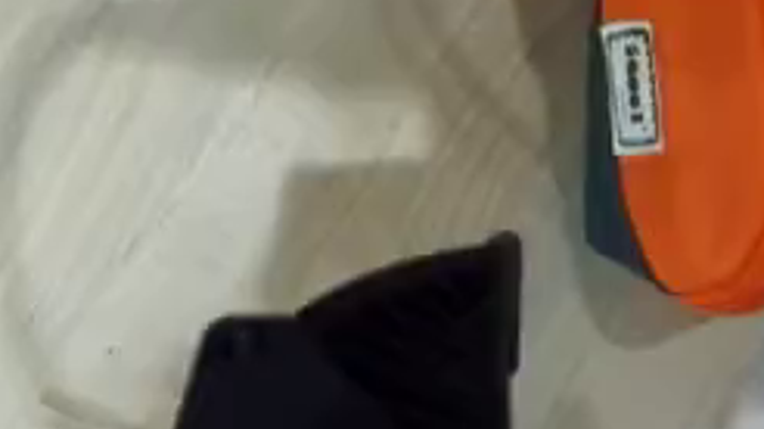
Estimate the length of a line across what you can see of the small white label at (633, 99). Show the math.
True span ~ 3.7 cm
Edge pixels: (625, 22), (640, 152)
Apparent span = sqrt((640 - 625)**2 + (152 - 22)**2) = 131 px
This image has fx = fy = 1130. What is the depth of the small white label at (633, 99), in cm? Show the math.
Distance = focal length * true span / apparent span = 1130 * 3.7 / 131 = 31.9 cm
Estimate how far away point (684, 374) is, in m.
0.371
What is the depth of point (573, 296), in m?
0.364
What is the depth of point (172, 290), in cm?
34.7
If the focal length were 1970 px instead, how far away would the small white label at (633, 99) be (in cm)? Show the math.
Distance = focal length * true span / apparent span = 1970 * 3.7 / 131 = 55.6 cm
